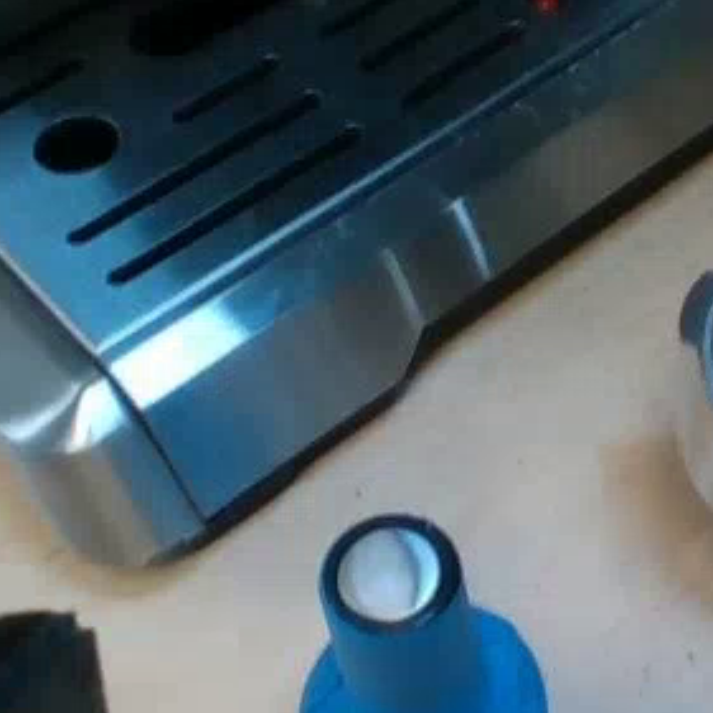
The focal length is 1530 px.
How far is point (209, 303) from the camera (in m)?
0.320
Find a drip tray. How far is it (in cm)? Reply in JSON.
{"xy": [249, 156], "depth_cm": 34.4}
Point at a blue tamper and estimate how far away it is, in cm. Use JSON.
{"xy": [425, 691], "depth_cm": 27.7}
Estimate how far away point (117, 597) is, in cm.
34.3
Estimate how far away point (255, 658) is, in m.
0.333
